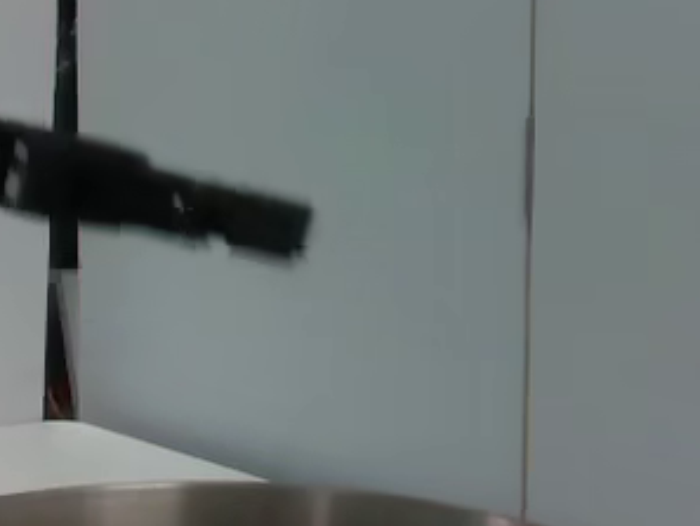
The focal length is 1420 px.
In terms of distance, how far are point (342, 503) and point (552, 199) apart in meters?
0.284

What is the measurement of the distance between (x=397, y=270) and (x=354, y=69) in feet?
0.347

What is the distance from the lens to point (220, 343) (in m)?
0.832

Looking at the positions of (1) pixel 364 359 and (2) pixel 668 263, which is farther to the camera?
(1) pixel 364 359

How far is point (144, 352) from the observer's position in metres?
0.887

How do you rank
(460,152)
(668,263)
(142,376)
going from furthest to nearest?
(142,376)
(460,152)
(668,263)

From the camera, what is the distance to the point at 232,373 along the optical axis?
2.708 ft

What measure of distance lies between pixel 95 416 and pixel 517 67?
41.7 cm

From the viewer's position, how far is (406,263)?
71.5cm

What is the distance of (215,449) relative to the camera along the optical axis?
0.842m

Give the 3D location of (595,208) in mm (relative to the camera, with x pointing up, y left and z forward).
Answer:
(24, -108, 626)

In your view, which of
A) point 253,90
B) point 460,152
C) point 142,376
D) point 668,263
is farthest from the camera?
point 142,376

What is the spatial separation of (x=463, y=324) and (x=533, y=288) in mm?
49

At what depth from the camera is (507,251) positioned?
0.666m

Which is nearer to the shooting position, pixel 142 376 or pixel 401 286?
pixel 401 286

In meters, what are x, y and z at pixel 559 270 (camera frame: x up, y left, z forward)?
(-0.003, -0.095, 0.644)

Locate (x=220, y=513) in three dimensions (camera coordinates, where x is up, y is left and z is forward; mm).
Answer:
(-68, 35, 395)

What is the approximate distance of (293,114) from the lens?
767 mm

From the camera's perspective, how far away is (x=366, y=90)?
0.724m

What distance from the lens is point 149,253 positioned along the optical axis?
87.5 cm

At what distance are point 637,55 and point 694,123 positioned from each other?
0.040 m

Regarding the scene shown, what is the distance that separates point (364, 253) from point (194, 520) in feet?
1.162

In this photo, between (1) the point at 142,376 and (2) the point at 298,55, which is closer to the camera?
(2) the point at 298,55
